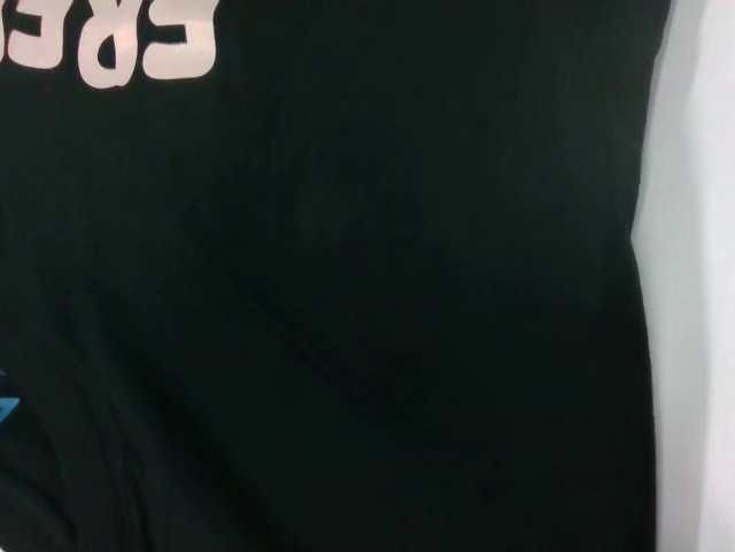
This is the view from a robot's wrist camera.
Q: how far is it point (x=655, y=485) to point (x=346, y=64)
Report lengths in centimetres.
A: 16.6
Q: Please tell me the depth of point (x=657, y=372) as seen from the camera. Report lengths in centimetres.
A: 19.3
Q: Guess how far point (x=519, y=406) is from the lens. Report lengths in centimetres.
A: 20.5
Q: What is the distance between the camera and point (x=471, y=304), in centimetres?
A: 21.5
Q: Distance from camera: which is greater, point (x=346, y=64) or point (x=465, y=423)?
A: point (x=346, y=64)
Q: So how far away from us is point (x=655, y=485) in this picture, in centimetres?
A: 19.0
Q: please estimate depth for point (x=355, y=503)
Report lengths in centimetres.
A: 21.8
